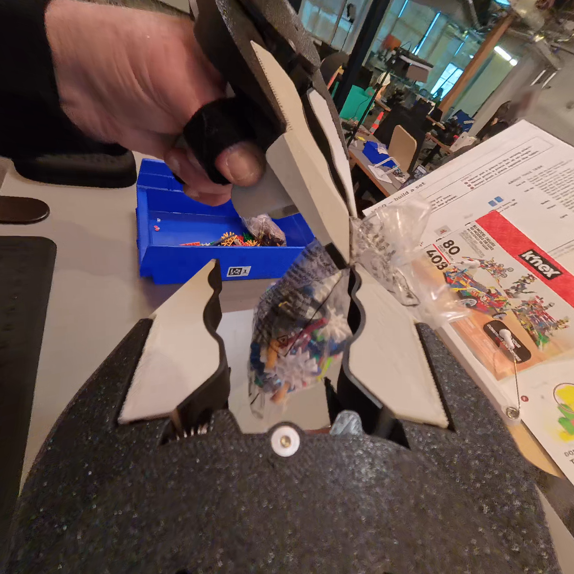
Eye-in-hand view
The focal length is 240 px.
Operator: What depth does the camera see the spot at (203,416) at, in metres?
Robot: 0.068 m
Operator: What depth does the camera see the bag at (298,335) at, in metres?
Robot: 0.145 m
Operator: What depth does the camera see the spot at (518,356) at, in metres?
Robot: 0.283 m
